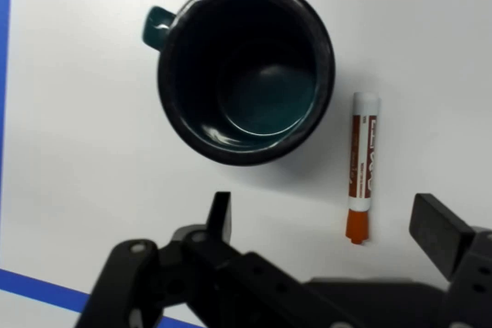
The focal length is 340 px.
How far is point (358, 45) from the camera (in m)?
0.260
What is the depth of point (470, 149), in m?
0.258
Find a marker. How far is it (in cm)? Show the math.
Position in the image: (362, 168)
Edges: (355, 244), (366, 93)
Span in the image = √((366 - 355)² + (244 - 93)²) = 151 px
Actual span ≈ 12.1 cm
Depth = focal length × actual span / span in the image = 340 × 12.1 / 151 = 27.2 cm
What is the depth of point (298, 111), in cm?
24.9
